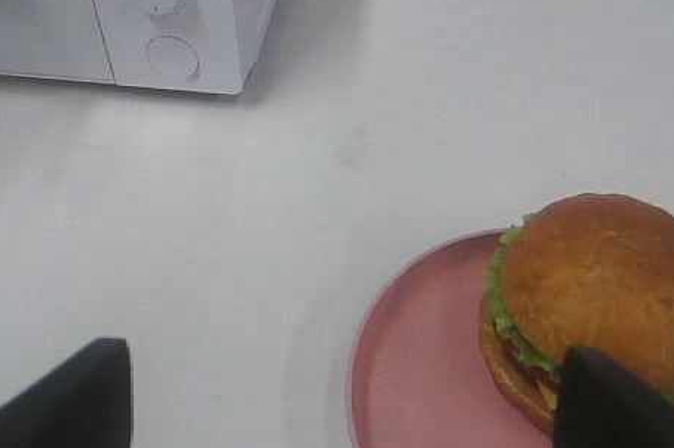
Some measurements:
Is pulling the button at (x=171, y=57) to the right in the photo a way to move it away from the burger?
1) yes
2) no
2
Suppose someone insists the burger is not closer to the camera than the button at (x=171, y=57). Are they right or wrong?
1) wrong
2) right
1
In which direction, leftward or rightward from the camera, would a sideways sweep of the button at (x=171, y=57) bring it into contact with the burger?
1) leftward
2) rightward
2
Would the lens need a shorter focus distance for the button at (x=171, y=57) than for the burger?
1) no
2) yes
1
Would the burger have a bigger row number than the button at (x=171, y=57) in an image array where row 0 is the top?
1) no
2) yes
2
